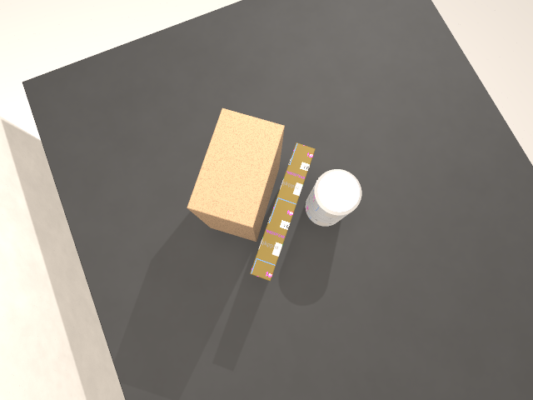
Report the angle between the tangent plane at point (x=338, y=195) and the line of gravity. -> about 90°
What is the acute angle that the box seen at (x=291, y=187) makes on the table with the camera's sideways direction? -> about 71°
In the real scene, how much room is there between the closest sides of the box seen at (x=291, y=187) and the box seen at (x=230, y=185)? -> about 0.5in
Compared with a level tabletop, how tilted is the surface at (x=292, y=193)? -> about 0°
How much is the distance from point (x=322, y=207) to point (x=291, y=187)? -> about 2.0in
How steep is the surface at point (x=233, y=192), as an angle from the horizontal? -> about 0°
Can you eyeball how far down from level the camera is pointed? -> about 78°
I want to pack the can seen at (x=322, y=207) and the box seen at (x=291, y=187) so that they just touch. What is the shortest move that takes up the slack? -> about 0.6in
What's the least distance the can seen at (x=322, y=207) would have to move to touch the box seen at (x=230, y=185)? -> about 2.4in
